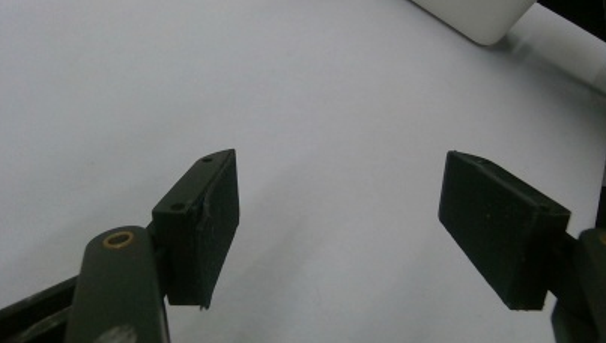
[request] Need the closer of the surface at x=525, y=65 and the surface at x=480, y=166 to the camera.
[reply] surface at x=480, y=166
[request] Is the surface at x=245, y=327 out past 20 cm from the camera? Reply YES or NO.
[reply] NO
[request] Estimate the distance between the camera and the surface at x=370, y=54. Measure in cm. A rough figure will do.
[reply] 28
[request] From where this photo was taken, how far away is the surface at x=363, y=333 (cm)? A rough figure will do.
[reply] 15
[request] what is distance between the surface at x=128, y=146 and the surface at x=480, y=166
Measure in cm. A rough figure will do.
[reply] 17
